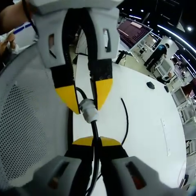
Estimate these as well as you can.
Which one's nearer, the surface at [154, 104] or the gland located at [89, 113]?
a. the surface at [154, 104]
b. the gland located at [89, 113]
b.
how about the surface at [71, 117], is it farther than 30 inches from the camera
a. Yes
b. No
b.
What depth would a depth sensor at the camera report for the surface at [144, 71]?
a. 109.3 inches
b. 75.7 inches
a.
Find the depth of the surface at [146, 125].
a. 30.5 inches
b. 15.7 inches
b.
